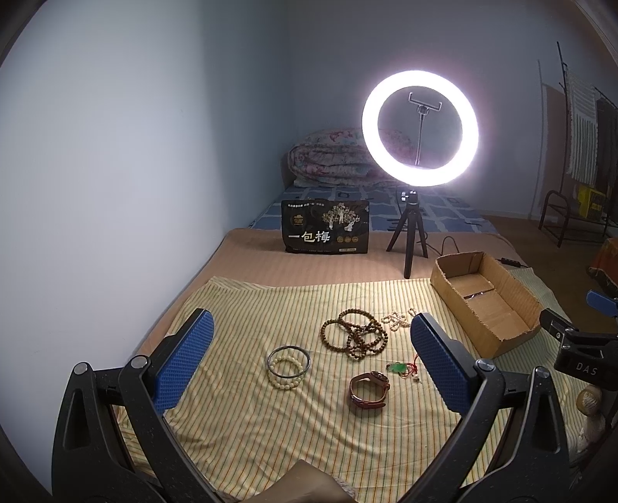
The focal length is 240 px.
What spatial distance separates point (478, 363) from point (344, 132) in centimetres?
130.5

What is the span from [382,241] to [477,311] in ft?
1.202

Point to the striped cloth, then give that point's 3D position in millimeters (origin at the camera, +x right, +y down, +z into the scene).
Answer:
[239, 418], at (-100, 240, 272)

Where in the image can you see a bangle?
(289, 362)

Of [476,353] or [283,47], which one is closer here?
[476,353]

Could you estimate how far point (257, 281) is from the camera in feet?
1.851

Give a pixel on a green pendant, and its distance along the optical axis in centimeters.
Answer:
(398, 366), 33.1 centimeters

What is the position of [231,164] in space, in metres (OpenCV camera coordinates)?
(-0.269, -0.301, 0.760)

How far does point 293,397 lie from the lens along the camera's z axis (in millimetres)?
308

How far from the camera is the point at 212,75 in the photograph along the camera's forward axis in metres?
0.550

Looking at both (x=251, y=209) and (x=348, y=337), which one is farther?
(x=251, y=209)

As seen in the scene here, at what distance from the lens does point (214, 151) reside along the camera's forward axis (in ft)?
2.131

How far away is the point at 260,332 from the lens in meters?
0.422

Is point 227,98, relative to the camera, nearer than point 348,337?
No

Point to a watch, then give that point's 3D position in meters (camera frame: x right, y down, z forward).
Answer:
(369,389), at (0.089, 0.205, 0.306)

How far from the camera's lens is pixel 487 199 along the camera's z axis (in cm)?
158.4

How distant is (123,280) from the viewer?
0.360 m

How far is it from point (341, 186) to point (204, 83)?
0.912 meters

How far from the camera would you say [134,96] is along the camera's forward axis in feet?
1.018

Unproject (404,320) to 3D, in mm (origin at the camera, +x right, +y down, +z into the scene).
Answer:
(180, 132, 417)

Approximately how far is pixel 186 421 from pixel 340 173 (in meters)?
1.258
